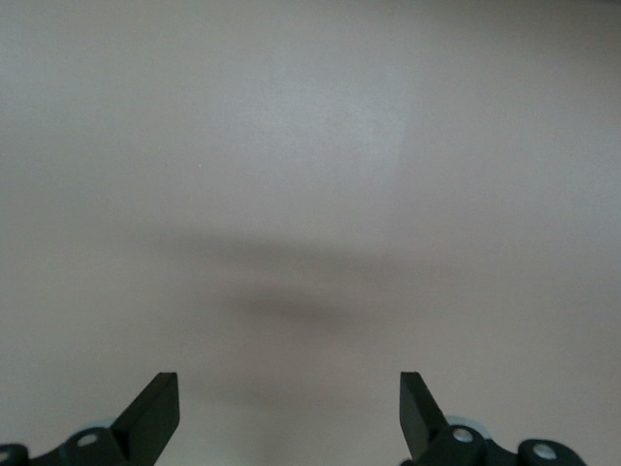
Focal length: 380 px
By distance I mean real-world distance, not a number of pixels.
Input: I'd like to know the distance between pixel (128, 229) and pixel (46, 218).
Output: My estimate is 0.118 meters.
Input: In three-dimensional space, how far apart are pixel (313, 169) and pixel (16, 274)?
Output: Just about 0.459 meters.
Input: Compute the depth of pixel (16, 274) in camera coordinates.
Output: Its depth is about 0.543 meters.
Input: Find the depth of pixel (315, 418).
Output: Roughly 0.586 meters from the viewpoint.
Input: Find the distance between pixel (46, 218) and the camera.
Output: About 0.531 meters from the camera.
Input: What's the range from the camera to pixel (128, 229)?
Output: 0.536 meters from the camera.
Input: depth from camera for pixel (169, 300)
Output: 0.553 meters, roughly.
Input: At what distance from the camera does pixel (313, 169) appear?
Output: Depth: 0.526 meters.
